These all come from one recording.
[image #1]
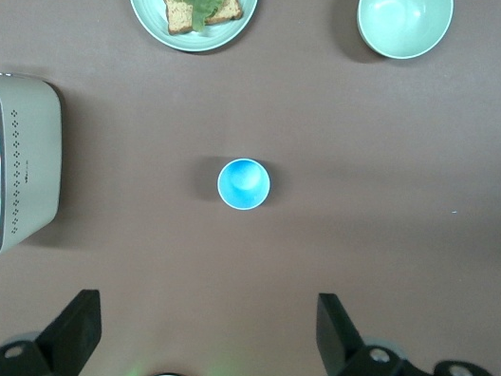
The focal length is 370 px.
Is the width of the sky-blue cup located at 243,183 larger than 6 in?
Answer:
nope
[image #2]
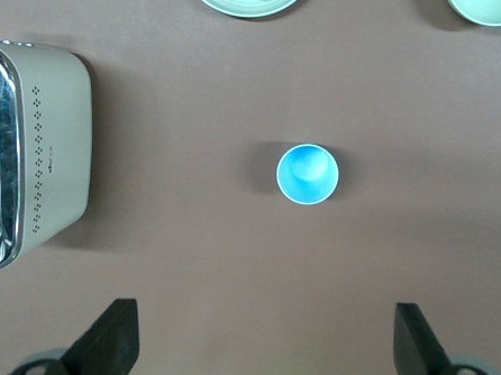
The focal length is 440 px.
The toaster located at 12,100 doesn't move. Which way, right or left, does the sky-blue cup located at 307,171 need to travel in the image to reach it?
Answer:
left
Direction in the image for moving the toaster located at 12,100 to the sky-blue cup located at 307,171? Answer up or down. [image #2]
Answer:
down
